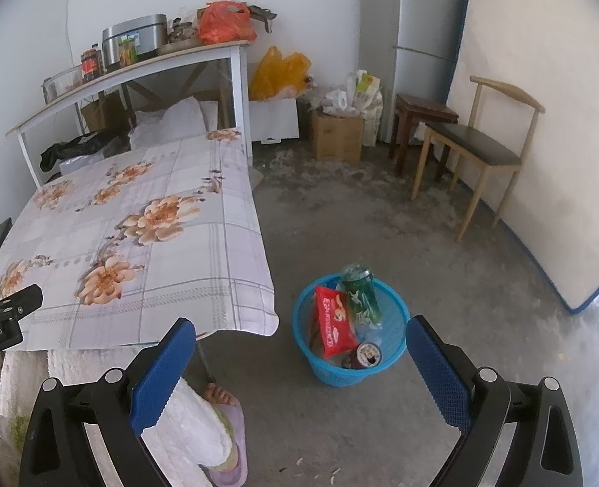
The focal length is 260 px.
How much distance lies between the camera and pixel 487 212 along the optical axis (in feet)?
3.633

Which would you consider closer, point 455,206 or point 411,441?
point 411,441

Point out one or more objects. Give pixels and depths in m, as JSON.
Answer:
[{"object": "blue basket", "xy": [396, 310], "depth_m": 0.481}]

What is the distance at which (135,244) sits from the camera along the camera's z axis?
0.872 ft

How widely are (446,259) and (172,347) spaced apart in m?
0.996

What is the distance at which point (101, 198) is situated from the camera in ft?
1.179

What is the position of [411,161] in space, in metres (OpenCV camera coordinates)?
(0.687, -0.502, 1.454)

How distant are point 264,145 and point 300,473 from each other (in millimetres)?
1634

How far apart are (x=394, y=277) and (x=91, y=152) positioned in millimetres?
1325

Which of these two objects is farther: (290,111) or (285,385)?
(290,111)

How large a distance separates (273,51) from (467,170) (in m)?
1.297

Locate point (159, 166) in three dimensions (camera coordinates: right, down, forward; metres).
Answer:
(-0.263, -0.146, 0.428)

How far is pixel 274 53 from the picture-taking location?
3.938 ft

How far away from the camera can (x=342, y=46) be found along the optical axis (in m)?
1.442

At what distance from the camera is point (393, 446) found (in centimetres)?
43.9

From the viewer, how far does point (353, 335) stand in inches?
19.46

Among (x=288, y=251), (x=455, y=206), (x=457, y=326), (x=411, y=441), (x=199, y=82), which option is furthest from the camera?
(x=199, y=82)

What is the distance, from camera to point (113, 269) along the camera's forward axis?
0.778 ft
